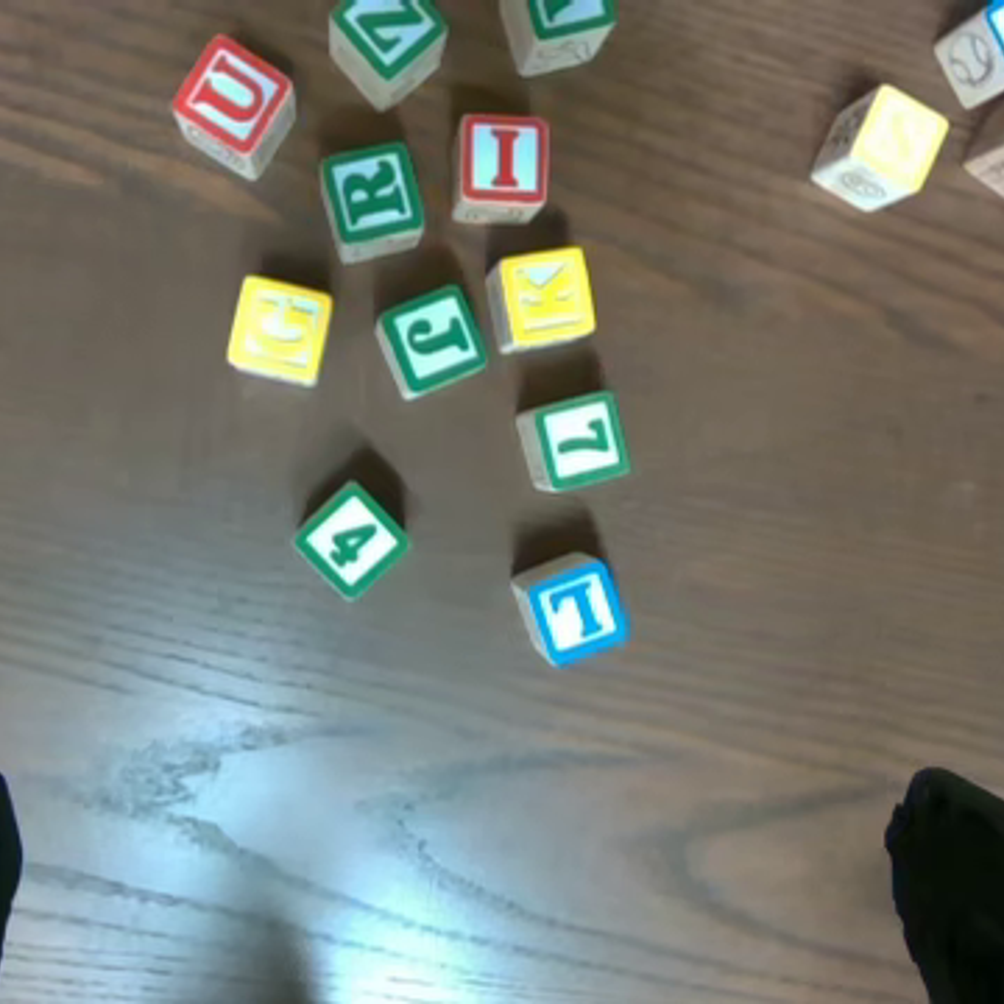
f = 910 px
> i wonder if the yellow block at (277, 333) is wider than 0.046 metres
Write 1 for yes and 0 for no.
0
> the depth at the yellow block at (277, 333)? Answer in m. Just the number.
0.304
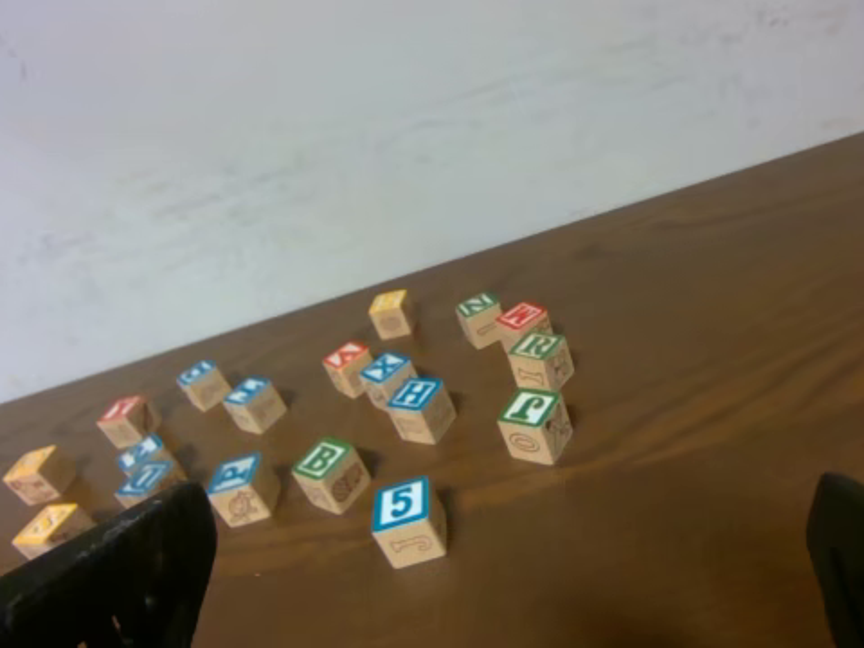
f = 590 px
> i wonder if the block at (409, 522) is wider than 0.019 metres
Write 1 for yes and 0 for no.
1
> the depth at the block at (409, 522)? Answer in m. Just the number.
0.289
